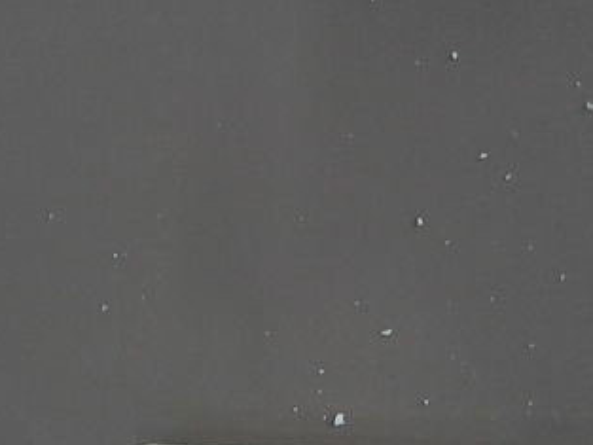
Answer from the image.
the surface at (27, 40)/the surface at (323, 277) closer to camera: the surface at (323, 277)
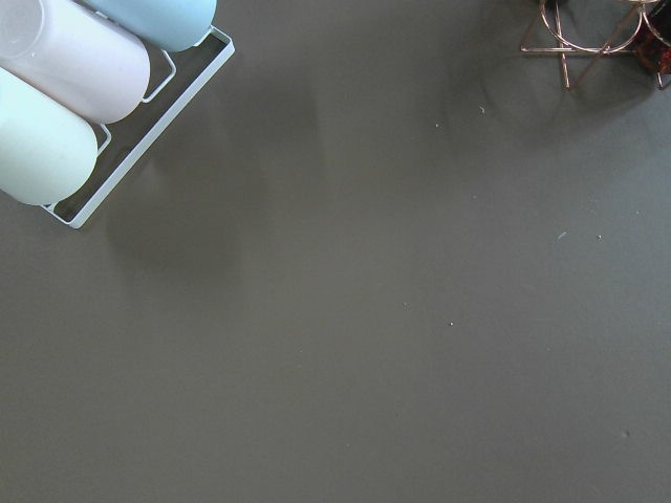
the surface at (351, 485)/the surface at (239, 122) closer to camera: the surface at (351, 485)
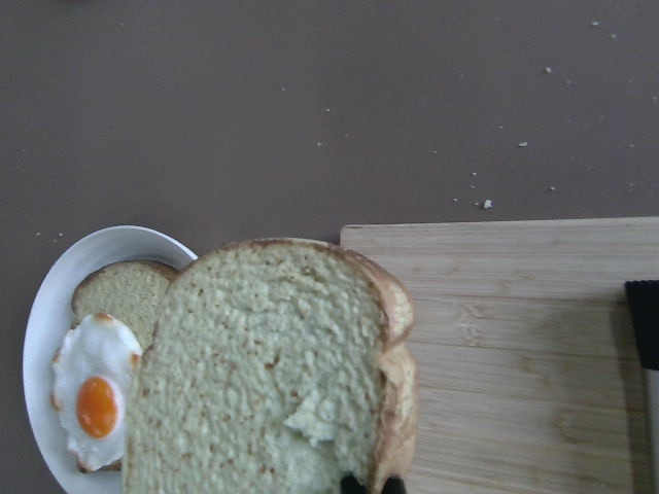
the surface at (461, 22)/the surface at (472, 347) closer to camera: the surface at (472, 347)
